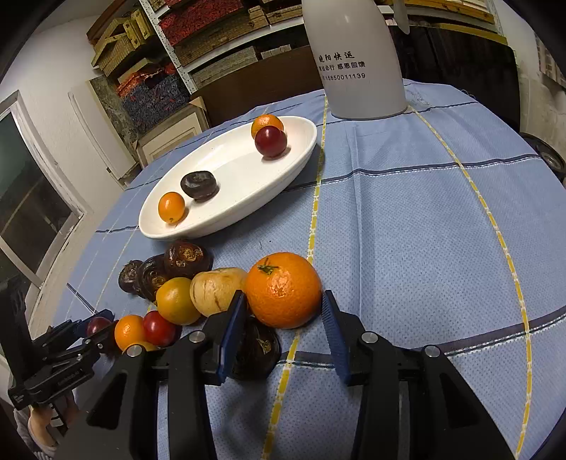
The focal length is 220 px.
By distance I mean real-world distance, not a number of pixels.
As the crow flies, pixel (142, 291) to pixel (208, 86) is 119.9 centimeters.
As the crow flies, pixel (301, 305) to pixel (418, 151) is 20.8 centimeters.
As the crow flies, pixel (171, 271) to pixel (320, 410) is 14.7 centimeters.
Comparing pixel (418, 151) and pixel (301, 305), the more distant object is pixel (418, 151).
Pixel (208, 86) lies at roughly 91.6 centimeters from the camera.
